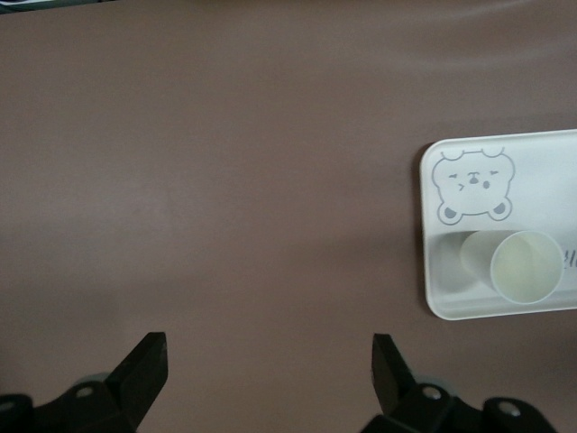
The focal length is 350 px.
The tray at (x=541, y=166) — depth? Answer in centimeters. About 42.6 centimeters.
How far are the tray at (x=541, y=166) and point (x=329, y=321) from each other? Answer in centimeters. About 32.4 centimeters.
What's the depth of point (x=329, y=321) in this frame? Answer in centimeters. About 44.0 centimeters.
